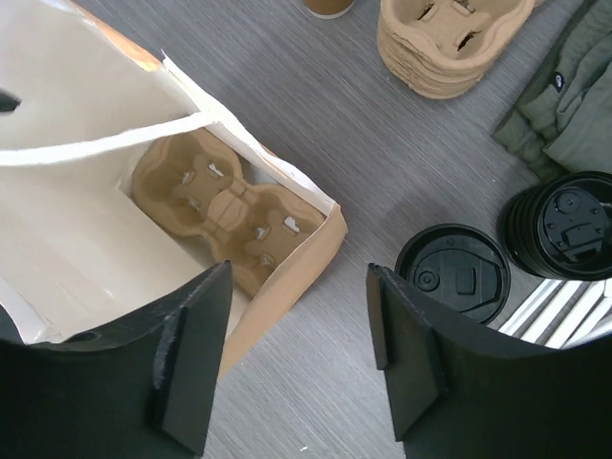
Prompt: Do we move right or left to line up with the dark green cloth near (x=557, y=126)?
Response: right

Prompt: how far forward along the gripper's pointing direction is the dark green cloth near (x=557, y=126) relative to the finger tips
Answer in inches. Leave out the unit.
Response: 8

